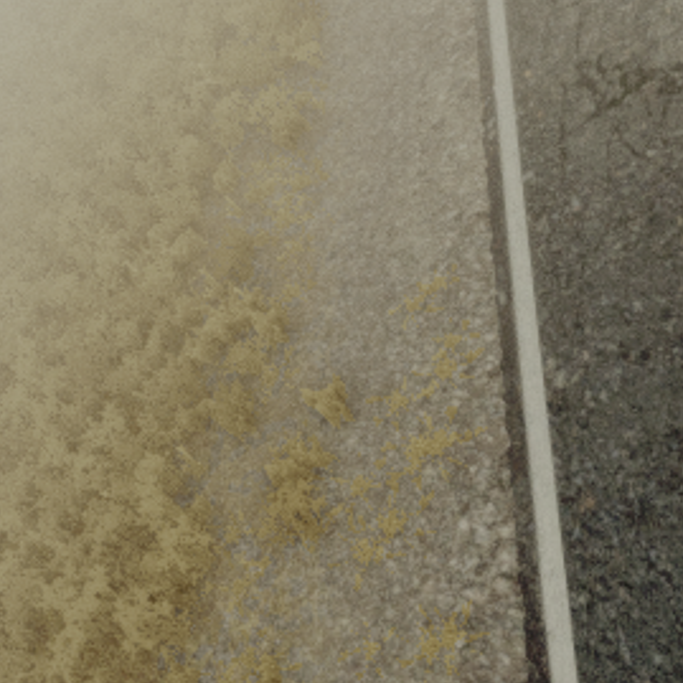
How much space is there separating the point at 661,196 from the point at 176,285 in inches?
218

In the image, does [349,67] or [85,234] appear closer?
[349,67]

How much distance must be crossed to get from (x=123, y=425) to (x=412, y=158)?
4.22m

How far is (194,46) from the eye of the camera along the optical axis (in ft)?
40.5

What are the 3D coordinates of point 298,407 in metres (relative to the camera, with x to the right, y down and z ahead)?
(-0.47, 0.67, 8.00)

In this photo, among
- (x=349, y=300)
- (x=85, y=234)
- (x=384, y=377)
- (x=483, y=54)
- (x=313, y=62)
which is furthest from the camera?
(x=85, y=234)

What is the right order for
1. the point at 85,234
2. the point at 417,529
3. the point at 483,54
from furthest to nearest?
the point at 85,234
the point at 483,54
the point at 417,529

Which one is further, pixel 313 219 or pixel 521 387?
pixel 313 219

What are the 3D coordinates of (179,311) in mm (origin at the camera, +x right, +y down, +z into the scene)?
(-1913, -334, 9277)

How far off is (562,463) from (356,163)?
14.8 ft

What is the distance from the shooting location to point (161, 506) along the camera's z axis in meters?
7.56

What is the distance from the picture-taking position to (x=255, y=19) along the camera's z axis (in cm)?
1191

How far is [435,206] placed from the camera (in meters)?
8.55

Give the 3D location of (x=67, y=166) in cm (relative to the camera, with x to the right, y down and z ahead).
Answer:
(-427, -268, 1231)

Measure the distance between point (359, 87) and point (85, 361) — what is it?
4598 millimetres

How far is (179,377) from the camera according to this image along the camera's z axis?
835 cm

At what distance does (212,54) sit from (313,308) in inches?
210

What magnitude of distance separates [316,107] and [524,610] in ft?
22.0

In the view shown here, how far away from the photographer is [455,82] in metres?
9.32

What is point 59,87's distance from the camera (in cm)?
1413

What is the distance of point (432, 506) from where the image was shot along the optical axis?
22.2ft

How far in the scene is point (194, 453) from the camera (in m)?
8.39

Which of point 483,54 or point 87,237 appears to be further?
point 87,237
